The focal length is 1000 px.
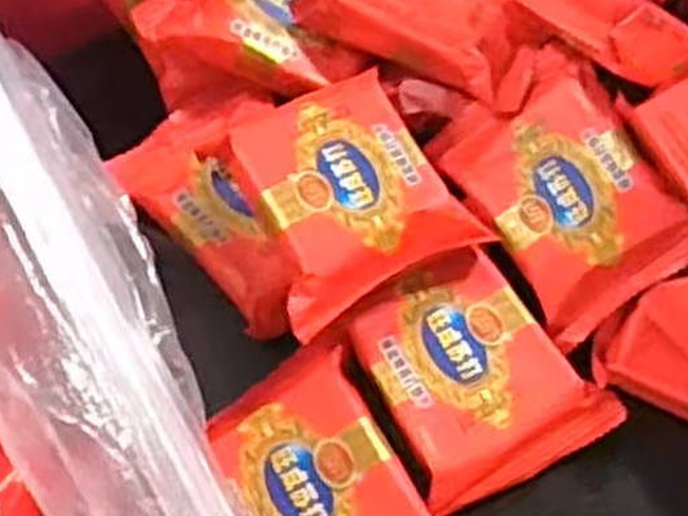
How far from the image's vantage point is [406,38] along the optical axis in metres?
0.355

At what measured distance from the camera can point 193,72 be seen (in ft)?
1.263

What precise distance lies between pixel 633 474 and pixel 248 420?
5.05 inches

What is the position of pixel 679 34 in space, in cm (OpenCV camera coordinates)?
(11.1, -7.3, 31.5)

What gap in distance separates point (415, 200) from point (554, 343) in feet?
0.224

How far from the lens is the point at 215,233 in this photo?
1.145 ft

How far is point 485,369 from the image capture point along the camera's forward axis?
0.322 meters

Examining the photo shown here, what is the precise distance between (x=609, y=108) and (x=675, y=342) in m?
0.081

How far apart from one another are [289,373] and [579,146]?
121mm

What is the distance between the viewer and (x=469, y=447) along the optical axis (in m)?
0.315

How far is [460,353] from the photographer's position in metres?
0.325

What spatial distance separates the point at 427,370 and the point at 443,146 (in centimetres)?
8.7

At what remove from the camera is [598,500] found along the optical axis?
33.4cm

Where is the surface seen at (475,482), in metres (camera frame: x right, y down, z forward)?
(0.042, 0.070, 0.316)

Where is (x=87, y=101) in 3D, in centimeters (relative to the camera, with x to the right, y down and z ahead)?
(-11.6, -7.3, 47.7)

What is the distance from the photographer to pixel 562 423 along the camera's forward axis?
320 millimetres

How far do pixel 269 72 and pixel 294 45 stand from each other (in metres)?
0.014

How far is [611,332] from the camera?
0.325 m
